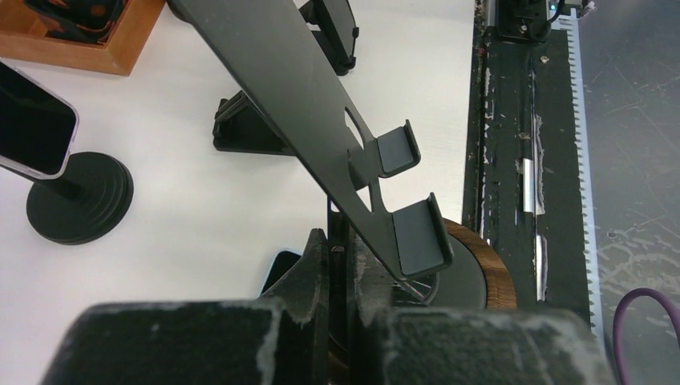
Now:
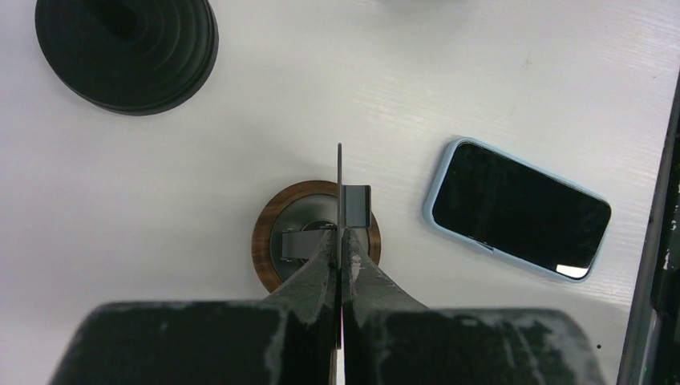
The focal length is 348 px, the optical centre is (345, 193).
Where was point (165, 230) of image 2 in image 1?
[71, 322]
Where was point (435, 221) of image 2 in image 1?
hidden
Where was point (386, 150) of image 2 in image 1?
[232, 260]
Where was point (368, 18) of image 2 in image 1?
[227, 175]
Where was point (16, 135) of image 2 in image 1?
out of view
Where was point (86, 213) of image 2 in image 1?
[22, 311]
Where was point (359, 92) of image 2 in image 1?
[217, 222]
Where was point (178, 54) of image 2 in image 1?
[102, 207]
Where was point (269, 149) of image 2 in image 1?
[151, 263]
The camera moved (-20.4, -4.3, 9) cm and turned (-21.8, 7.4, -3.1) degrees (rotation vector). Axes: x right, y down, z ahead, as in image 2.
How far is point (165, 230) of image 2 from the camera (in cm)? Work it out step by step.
In image 1: (71, 322)
Lens distortion: small
Corrected for the turn = (71, 322) rotated by (21.8, -7.4, 3.1) degrees = (6, 174)
Shift in x = 6 - 165 = -159 px
Pixels from centre = 6 - 345 = -339 px
Depth = (focal length * move right - pixels from centre * move ahead) / shift = (348 * (-20.4) - (-339) * 9) / (-159) = (-7099.2 - (-3051)) / (-159) = -4048.2 / (-159) = 25.5 cm
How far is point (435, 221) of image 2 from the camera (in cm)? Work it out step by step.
In image 1: hidden, so can't triangulate
Depth by eye: about 26.4 cm
